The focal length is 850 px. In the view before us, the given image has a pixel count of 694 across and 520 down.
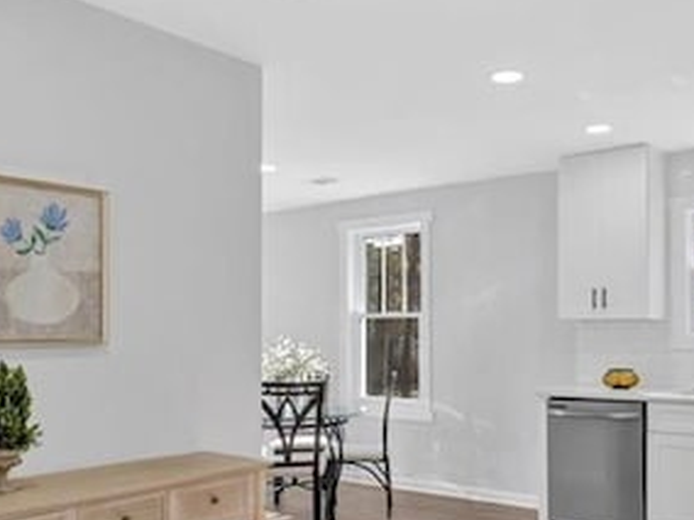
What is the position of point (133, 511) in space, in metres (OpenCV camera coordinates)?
(-0.70, 0.83, 2.79)

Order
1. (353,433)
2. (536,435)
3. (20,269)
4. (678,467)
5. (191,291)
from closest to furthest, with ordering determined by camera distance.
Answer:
(20,269) → (191,291) → (678,467) → (536,435) → (353,433)

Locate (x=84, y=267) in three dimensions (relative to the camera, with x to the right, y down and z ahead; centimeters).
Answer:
(-96, 4, 324)

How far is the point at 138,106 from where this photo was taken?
3500 millimetres

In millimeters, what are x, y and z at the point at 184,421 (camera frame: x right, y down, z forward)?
(-668, 675, 3528)

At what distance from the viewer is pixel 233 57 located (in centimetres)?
389

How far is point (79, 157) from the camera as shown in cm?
329

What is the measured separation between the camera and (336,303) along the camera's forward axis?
7.70 metres

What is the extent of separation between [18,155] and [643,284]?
12.7ft

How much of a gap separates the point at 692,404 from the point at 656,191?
4.98 ft

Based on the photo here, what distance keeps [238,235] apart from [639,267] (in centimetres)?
289

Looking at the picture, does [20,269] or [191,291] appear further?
[191,291]

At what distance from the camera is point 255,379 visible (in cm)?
385

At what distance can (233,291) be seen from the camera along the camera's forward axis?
3783mm

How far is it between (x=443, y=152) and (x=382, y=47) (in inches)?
84.3

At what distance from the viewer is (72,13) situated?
3.32 m

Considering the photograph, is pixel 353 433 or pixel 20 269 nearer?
pixel 20 269

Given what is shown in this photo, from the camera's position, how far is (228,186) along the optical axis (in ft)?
12.5

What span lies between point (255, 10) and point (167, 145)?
2.13 feet

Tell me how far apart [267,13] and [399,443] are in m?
4.60

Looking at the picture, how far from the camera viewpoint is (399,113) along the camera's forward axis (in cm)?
481

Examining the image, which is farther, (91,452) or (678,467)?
(678,467)

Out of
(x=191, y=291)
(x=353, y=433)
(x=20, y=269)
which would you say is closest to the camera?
(x=20, y=269)
